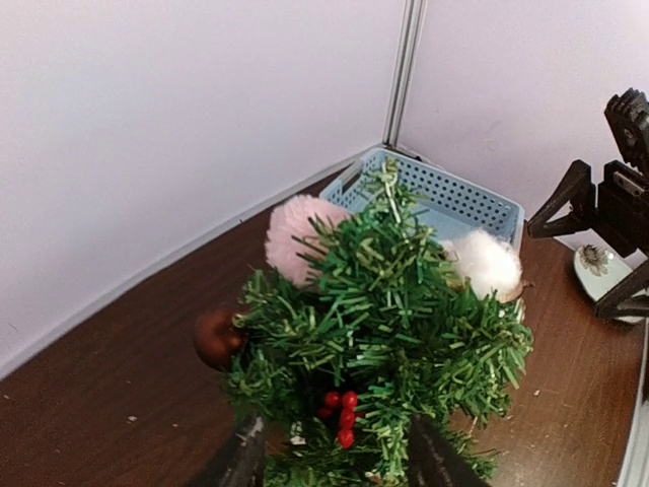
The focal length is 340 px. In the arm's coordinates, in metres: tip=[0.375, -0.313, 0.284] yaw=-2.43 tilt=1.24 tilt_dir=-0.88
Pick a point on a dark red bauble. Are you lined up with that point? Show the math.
Dark red bauble: at (346, 435)
Going straight down, the gripper lands at: (326, 472)
Gap right in the image ≈ 0.006 m
Gap up in the image ≈ 0.010 m
Image right, in the arm's axes = (cos(yaw), sin(yaw)) = (cos(-2.43), sin(-2.43)) = (-0.757, -0.653)
Image up, in the arm's axes = (-sin(yaw), cos(yaw)) = (0.653, -0.757)
Move = gap right * image right + gap up * image up = 0.006 * (-0.757, -0.653) + 0.010 * (0.653, -0.757) = (0.002, -0.011) m
Goal = tip + move = (0.375, -0.313) + (0.002, -0.011) = (0.377, -0.324) m
Distance to move = sqrt(0.002^2 + (-0.011)^2) = 0.011 m
Lined up (within 0.02 m)? 0.011 < 0.02, so yes
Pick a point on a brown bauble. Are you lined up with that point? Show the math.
Brown bauble: at (219, 340)
Going straight down, the gripper lands at: (326, 472)
Gap right in the image ≈ -0.070 m
Gap up in the image ≈ 0.081 m
Image right, in the arm's axes = (cos(yaw), sin(yaw)) = (cos(-2.43), sin(-2.43)) = (-0.757, -0.653)
Image up, in the arm's axes = (-sin(yaw), cos(yaw)) = (0.653, -0.757)
Move = gap right * image right + gap up * image up = -0.070 * (-0.757, -0.653) + 0.081 * (0.653, -0.757) = (0.106, -0.016) m
Goal = tip + move = (0.375, -0.313) + (0.106, -0.016) = (0.481, -0.329) m
Distance to move = sqrt(0.106^2 + (-0.016)^2) = 0.107 m
Lined up (within 0.02 m)? 0.107 >= 0.02, so no
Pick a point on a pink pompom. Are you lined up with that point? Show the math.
Pink pompom: at (289, 218)
Going straight down, the gripper lands at: (326, 472)
Gap right in the image ≈ -0.024 m
Gap up in the image ≈ 0.105 m
Image right, in the arm's axes = (cos(yaw), sin(yaw)) = (cos(-2.43), sin(-2.43)) = (-0.757, -0.653)
Image up, in the arm's axes = (-sin(yaw), cos(yaw)) = (0.653, -0.757)
Move = gap right * image right + gap up * image up = -0.024 * (-0.757, -0.653) + 0.105 * (0.653, -0.757) = (0.087, -0.064) m
Goal = tip + move = (0.375, -0.313) + (0.087, -0.064) = (0.462, -0.377) m
Distance to move = sqrt(0.087^2 + (-0.064)^2) = 0.108 m
Lined up (within 0.02 m)? 0.108 >= 0.02, so no
